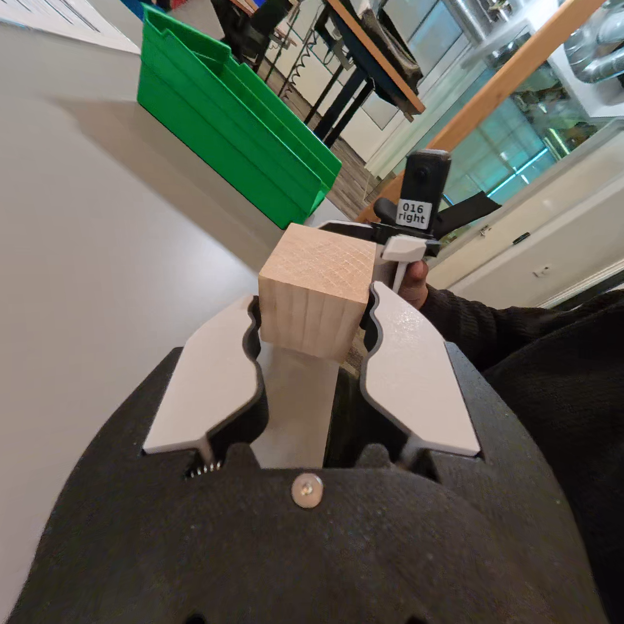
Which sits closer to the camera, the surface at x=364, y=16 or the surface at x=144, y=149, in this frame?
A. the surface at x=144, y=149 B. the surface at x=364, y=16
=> A
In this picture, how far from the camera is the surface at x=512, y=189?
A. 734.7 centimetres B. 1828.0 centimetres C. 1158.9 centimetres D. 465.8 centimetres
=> D
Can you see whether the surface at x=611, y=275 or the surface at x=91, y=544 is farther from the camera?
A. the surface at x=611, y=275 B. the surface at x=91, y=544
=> A
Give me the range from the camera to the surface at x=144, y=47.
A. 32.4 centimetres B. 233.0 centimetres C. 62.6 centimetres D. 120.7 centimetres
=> A
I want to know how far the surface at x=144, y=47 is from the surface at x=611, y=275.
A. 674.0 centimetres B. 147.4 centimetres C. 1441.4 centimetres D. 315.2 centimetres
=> D
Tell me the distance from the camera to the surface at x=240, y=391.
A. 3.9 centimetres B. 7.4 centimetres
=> B
